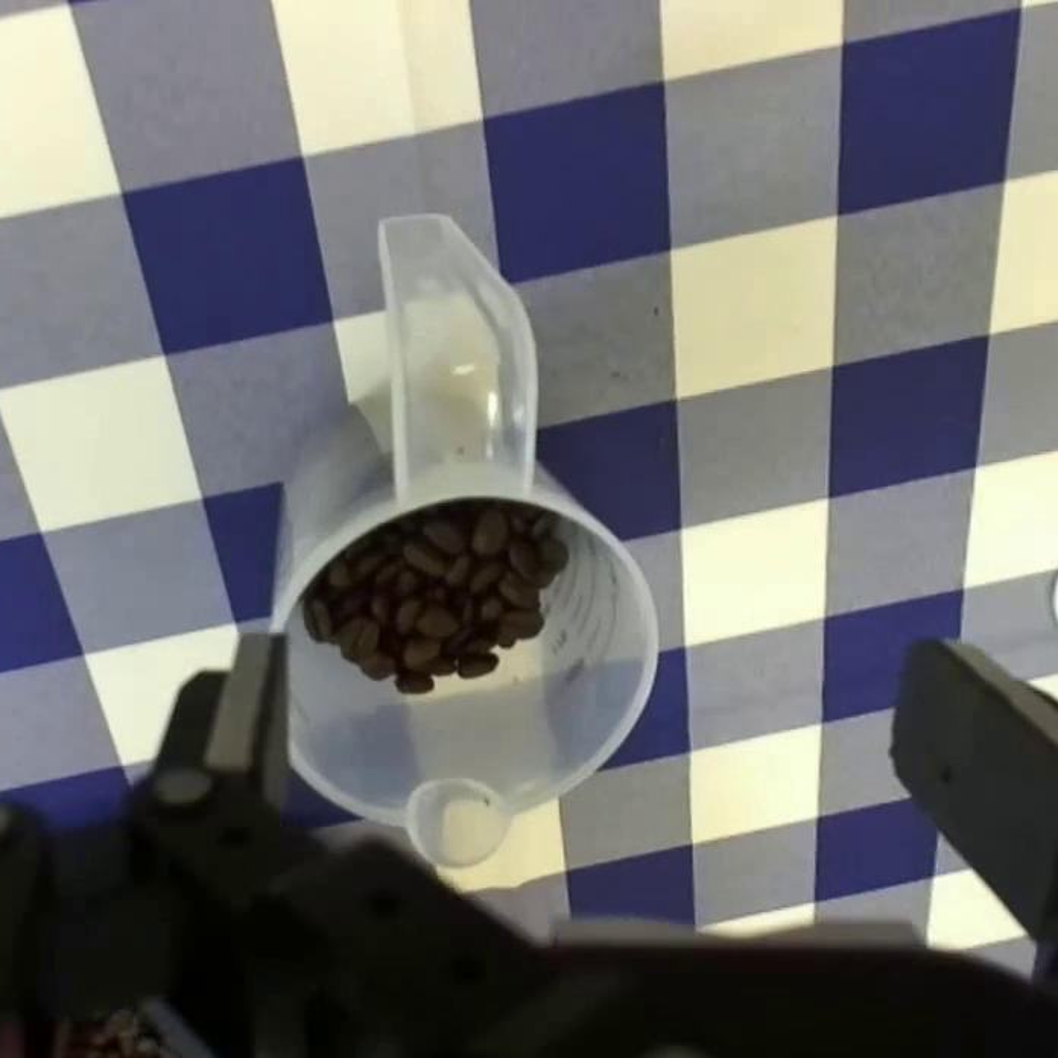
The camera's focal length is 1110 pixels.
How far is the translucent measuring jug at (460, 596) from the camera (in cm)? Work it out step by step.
Actual size: about 15.4 cm
Edge pixels: (410, 215), (494, 848)
Size in pixels = sqrt((494 - 410)^2 + (848 - 215)^2) = 639 px
Distance = focal length * actual size / size in pixels = 1110 * 15.4 / 639 = 26.8 cm
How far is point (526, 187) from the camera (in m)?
0.279
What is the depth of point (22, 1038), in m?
0.088
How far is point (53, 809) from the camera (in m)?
0.351
